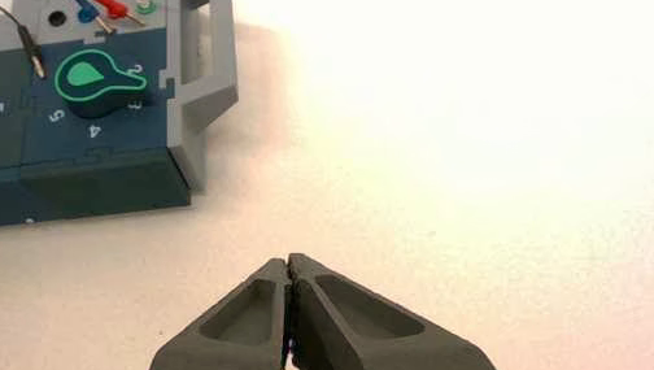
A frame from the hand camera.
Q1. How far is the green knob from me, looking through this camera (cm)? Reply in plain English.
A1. I'd estimate 34.1cm.

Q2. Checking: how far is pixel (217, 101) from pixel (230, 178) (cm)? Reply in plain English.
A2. ~7.7cm

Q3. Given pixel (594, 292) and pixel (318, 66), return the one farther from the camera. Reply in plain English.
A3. Pixel (318, 66), I'd say.

